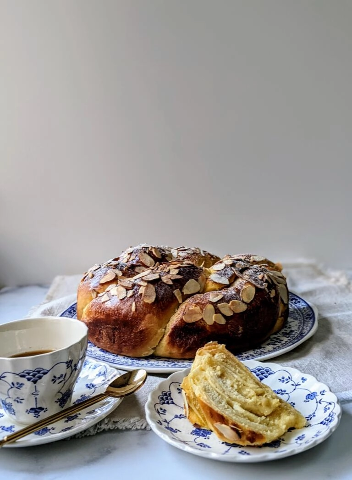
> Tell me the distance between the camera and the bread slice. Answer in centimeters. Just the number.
56.4
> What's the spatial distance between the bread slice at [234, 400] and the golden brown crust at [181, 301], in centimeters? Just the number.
16.3
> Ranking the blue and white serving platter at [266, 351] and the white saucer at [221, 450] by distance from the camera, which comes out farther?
blue and white serving platter
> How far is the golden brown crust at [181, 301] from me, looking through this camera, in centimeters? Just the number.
70.6
